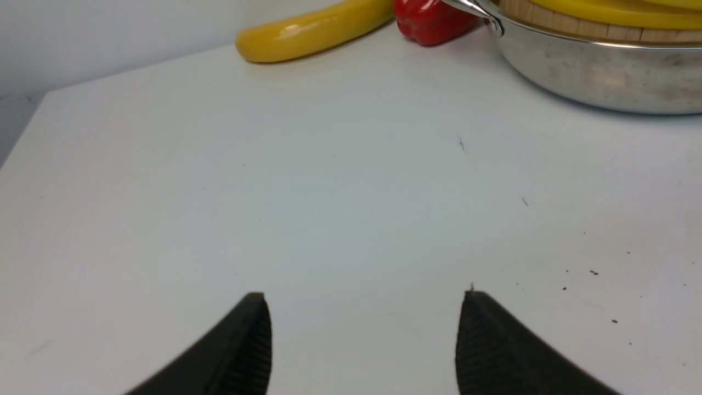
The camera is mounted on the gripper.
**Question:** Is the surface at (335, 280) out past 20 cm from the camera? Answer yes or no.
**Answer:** Yes

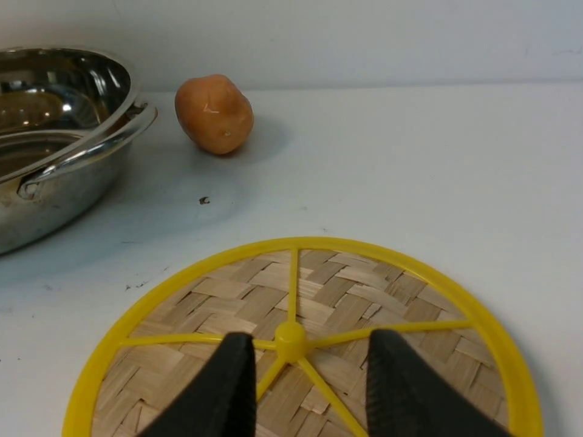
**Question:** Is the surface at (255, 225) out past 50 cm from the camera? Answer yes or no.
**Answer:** No

